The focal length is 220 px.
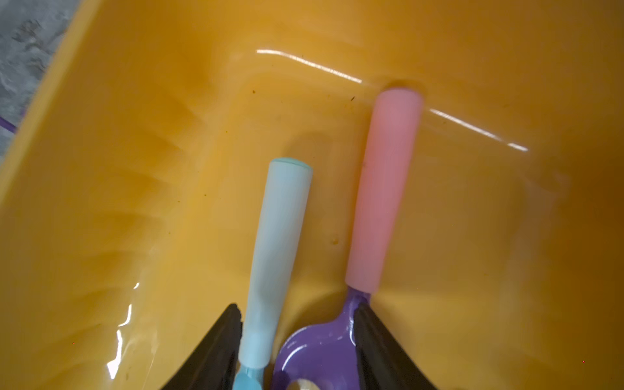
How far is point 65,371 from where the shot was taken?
106 millimetres

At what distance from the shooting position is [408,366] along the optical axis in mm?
62

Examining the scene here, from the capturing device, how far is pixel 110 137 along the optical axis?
0.091 m

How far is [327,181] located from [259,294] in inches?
2.66

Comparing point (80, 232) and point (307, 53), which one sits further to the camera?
point (307, 53)

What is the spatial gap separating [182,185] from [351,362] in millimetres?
129

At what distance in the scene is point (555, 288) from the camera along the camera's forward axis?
0.113 meters

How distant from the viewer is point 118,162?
0.097 meters

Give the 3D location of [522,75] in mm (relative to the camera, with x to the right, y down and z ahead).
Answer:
(100, -49, 97)

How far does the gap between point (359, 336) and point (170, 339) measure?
11.1 centimetres

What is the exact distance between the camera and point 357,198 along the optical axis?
11.7cm

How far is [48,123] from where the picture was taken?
73 millimetres

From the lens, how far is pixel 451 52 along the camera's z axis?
10.2 cm

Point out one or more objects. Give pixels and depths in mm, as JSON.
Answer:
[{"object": "purple rake", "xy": [381, 202], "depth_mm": 109}, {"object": "light blue rake", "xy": [280, 253], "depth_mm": 107}]

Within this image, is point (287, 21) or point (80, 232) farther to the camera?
point (287, 21)

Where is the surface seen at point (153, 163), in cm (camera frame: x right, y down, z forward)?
(-7.5, -1.4, 11.2)
